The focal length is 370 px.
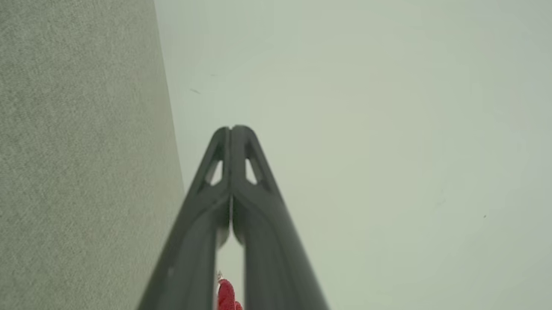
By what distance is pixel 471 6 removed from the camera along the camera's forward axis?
398 mm

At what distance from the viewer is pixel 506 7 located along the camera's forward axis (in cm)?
38.9

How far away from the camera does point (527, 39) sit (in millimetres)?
399

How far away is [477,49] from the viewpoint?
41.8 centimetres

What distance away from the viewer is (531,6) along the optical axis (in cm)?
38.3
